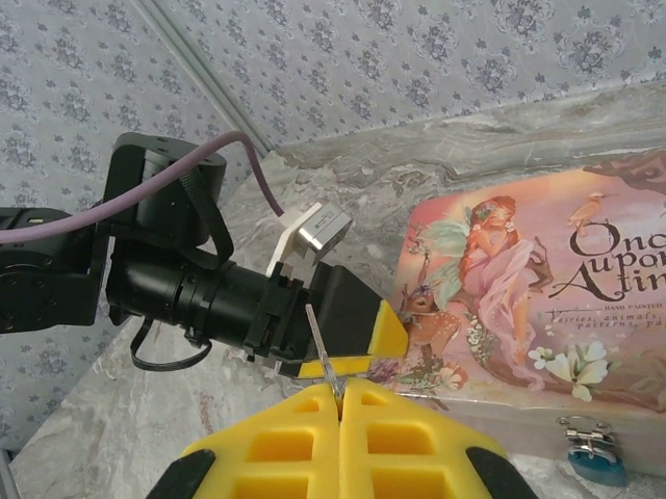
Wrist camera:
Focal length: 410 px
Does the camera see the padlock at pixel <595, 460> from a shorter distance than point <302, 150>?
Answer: Yes
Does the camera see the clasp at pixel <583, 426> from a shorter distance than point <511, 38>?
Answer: Yes
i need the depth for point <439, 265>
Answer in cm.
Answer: Approx. 29.8 cm
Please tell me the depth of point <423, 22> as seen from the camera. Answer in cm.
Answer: Approx. 53.6 cm
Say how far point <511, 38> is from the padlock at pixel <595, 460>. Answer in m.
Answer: Approx. 0.474 m
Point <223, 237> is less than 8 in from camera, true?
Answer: No
